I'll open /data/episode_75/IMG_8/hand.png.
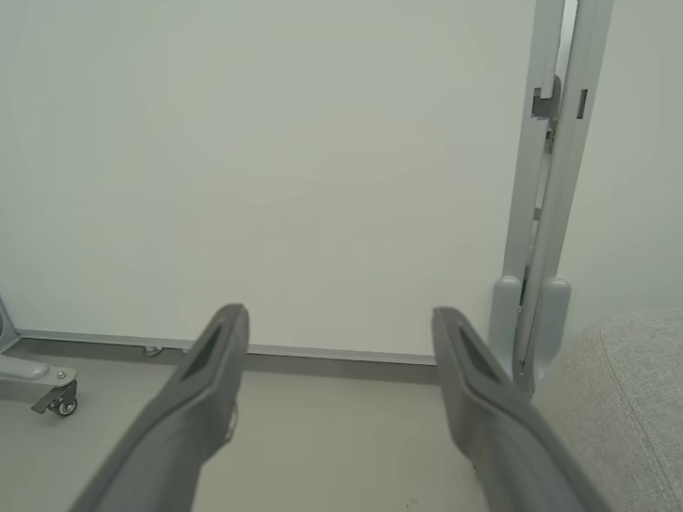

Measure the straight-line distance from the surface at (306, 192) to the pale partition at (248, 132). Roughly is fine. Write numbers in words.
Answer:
Twelve centimetres
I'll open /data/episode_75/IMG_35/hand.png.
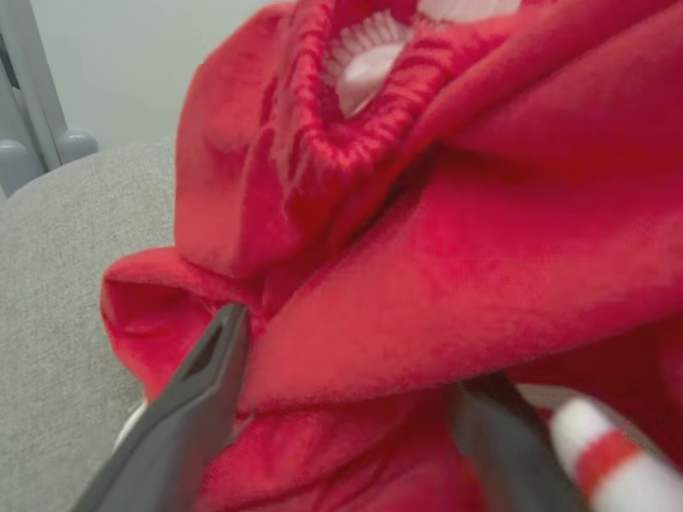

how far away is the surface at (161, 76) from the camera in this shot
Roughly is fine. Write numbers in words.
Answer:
Fifty-six centimetres
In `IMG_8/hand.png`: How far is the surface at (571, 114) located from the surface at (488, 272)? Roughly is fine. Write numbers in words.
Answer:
Twenty-five centimetres
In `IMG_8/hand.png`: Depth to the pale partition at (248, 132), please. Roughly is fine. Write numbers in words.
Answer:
Seventy-one centimetres
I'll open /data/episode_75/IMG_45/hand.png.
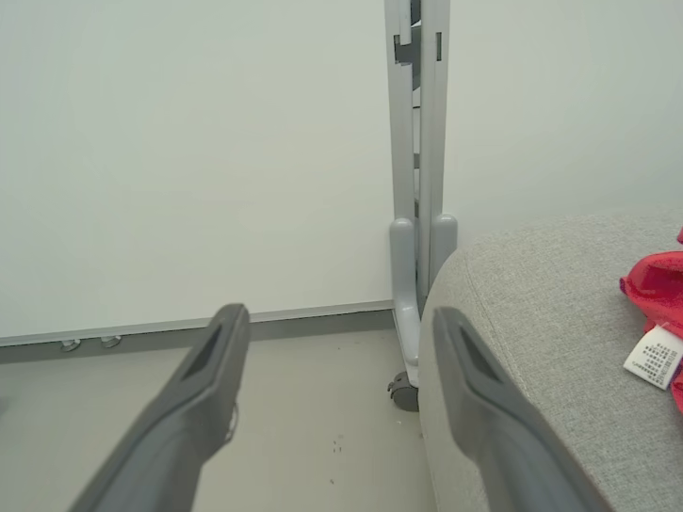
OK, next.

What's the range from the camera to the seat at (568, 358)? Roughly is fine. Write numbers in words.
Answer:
Thirty-one centimetres
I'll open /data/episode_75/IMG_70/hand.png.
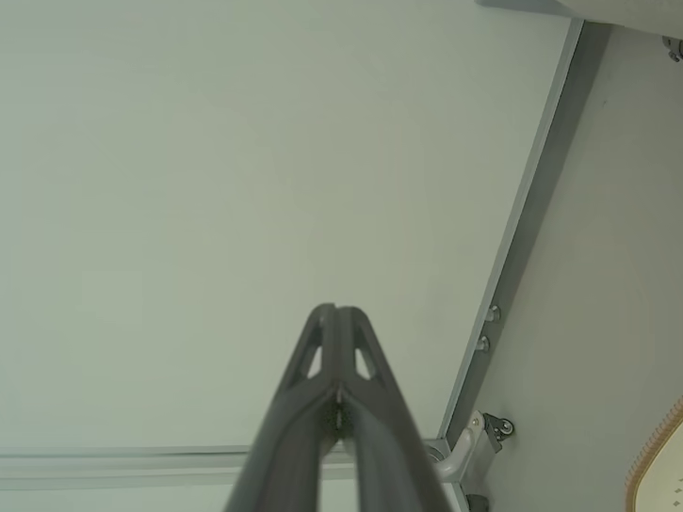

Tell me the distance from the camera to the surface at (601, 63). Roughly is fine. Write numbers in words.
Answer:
Eighty centimetres
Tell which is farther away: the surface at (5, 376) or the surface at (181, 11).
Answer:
The surface at (5, 376)
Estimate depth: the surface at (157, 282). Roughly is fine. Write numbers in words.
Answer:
Eighty-eight centimetres
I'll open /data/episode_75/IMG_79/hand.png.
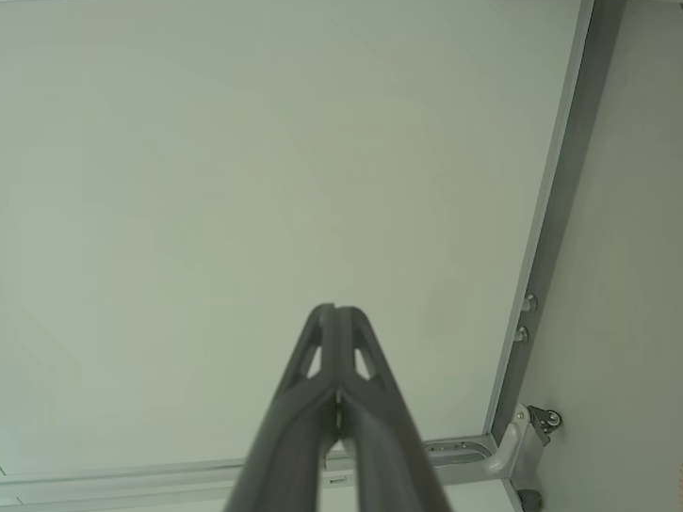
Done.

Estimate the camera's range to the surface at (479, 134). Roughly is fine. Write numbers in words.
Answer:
Eighty centimetres
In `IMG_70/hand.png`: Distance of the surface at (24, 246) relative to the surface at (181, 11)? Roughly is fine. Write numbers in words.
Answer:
Forty-nine centimetres
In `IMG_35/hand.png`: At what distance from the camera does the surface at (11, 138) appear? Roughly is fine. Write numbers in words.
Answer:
Fifty-two centimetres
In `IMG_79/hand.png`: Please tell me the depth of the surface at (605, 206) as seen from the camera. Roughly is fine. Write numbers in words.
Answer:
Eighty-two centimetres
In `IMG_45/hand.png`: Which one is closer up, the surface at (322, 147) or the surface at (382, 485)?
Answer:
The surface at (382, 485)
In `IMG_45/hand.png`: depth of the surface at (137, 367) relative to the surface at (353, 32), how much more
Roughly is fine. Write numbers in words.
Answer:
Twenty-three centimetres
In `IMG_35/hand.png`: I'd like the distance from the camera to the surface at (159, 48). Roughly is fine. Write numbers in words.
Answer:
Fifty-four centimetres
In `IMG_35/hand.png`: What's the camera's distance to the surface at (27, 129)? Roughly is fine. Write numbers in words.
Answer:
Fifty-two centimetres
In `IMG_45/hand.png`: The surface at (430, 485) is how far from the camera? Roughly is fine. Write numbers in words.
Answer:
Sixty-two centimetres
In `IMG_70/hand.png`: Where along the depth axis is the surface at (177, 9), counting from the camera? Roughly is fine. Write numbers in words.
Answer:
Sixty-eight centimetres
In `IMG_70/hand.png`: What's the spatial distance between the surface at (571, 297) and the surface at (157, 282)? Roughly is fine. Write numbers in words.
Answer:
Seventy-seven centimetres
